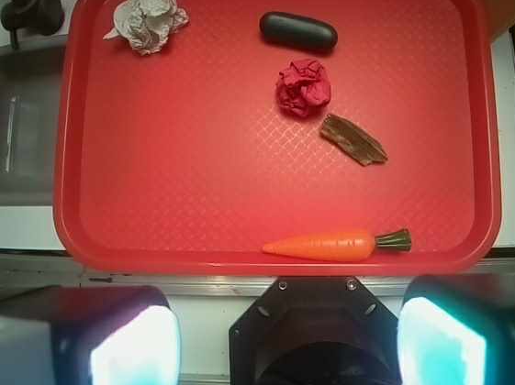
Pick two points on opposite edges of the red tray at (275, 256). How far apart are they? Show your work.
Real size ≈ 41.6 cm
Edges: (60, 121), (495, 121)
Size in the image = 495 - 60 = 435 px
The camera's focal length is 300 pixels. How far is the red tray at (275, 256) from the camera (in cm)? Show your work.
Depth = focal length * real size / size in the image = 300 * 41.6 / 435 = 28.7 cm
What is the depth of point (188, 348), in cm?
28.3
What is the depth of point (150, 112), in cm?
29.4
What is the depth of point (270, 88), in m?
0.292
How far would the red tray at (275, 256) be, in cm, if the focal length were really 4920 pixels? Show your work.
Depth = focal length * real size / size in the image = 4920 * 41.6 / 435 = 470.5 cm
